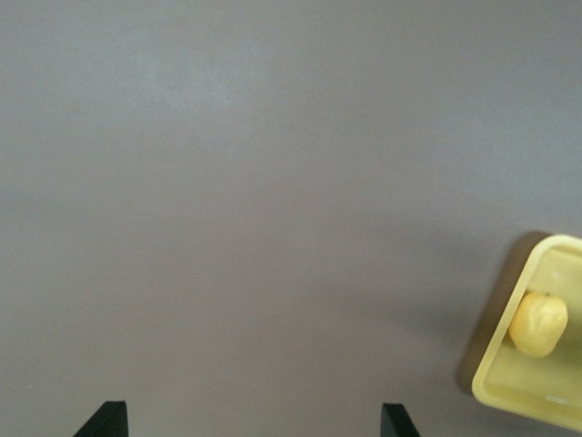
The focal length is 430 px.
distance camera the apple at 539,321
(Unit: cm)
I'd estimate 53.4 centimeters.

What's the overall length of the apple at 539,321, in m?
It measures roughly 0.083 meters.

